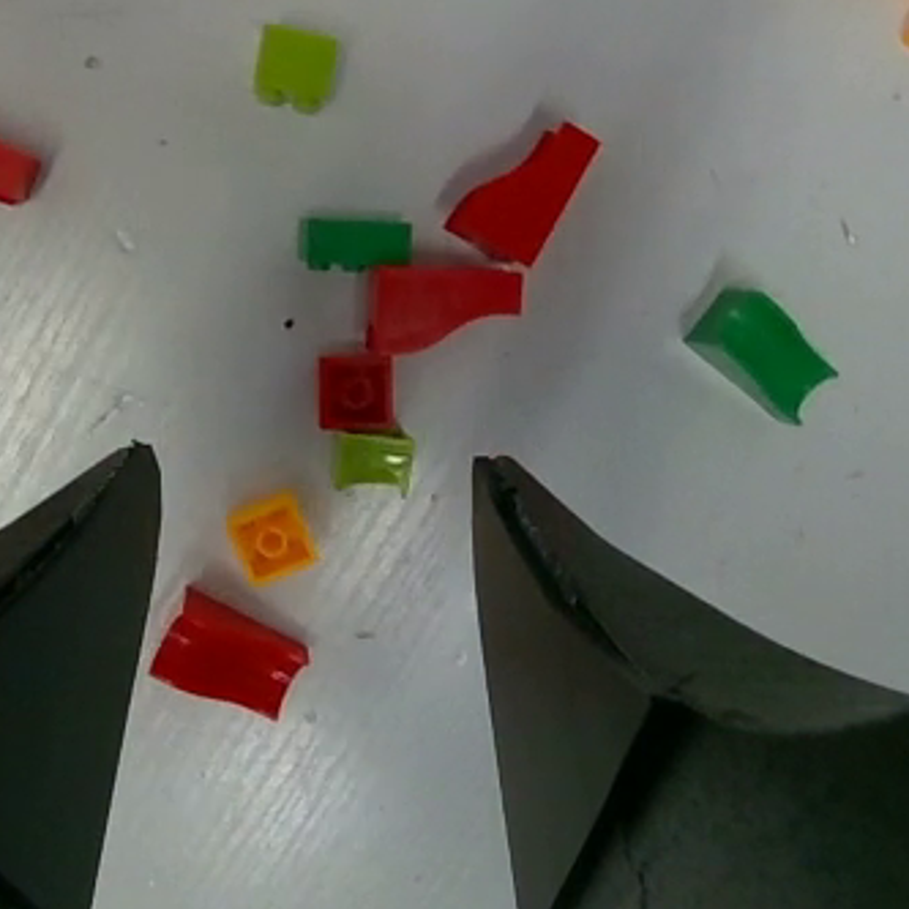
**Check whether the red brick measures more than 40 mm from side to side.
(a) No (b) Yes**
(a) No

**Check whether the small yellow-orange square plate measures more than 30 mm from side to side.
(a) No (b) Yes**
(a) No

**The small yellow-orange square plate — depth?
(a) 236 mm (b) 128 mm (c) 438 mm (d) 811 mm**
(a) 236 mm

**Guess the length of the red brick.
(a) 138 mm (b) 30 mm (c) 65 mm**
(b) 30 mm

